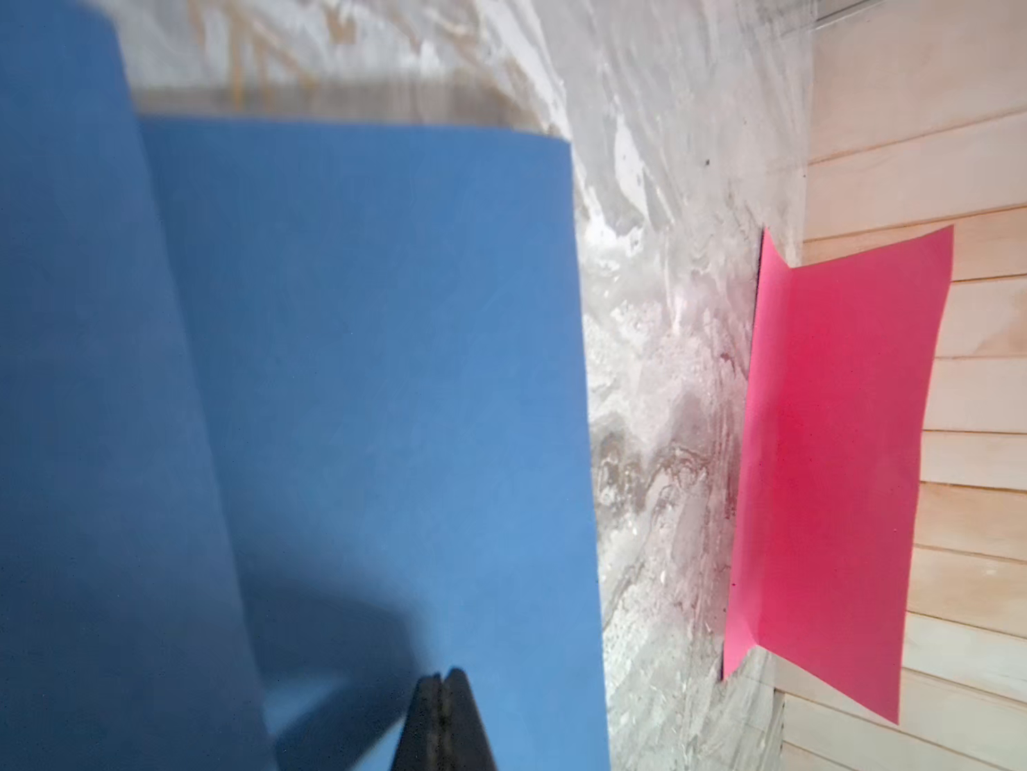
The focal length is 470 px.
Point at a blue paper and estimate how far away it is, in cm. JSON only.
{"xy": [372, 253], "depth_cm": 8.0}
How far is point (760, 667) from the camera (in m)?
0.441
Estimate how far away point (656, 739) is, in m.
0.227
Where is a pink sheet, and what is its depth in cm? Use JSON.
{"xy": [849, 314], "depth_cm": 32.1}
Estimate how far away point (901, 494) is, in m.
0.291
